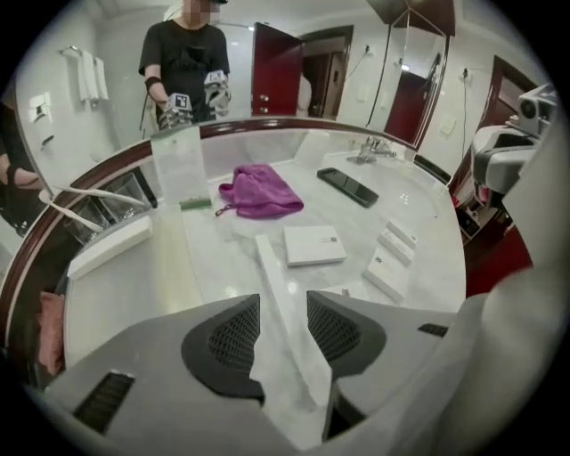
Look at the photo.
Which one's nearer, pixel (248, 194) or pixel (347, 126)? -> Pixel (248, 194).
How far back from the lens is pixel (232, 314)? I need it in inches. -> 3 inches.
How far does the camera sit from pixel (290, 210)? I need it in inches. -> 10 inches.
